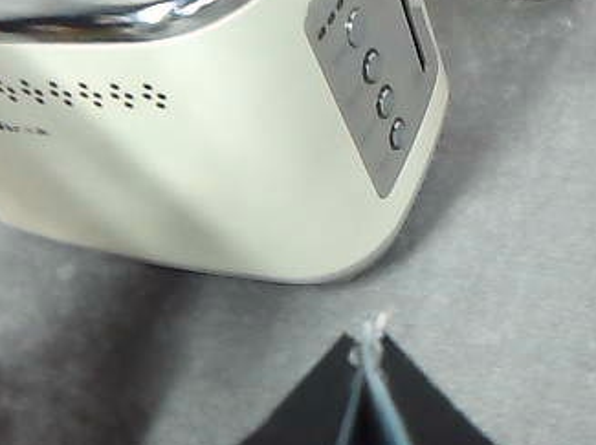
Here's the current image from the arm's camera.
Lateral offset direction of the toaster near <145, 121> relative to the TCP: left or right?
Left, that's it.
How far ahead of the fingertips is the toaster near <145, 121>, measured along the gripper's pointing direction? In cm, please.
That'd be 16.9 cm.
